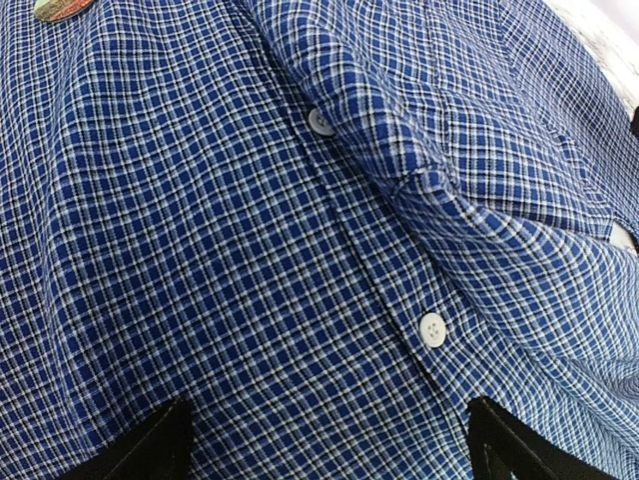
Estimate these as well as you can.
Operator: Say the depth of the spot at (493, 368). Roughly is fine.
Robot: 12 cm.
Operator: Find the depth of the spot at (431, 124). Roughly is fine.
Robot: 13 cm.
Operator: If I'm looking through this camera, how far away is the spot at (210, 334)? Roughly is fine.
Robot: 10 cm.
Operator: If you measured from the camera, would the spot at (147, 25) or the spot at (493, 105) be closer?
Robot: The spot at (147, 25).
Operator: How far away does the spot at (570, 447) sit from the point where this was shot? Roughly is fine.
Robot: 12 cm.
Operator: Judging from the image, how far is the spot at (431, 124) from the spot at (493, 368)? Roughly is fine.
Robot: 11 cm.
